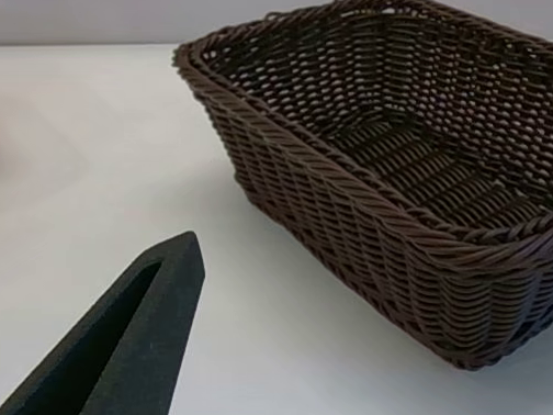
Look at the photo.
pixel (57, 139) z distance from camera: 59.4 centimetres
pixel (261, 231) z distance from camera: 45.5 centimetres
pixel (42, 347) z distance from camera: 39.3 centimetres
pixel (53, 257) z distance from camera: 46.3 centimetres
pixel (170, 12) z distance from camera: 71.5 centimetres
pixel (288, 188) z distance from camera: 40.5 centimetres
